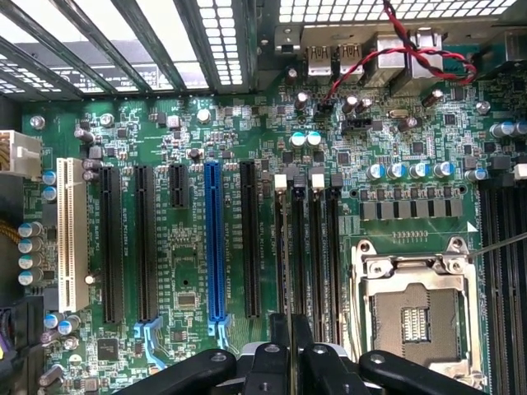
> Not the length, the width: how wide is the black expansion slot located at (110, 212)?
1.2 centimetres
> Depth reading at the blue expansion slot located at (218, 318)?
18.1 centimetres
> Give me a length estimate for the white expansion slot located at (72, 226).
8.4 centimetres
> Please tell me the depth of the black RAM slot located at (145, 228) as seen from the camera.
18.5 centimetres
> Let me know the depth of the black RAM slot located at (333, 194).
18.2 centimetres
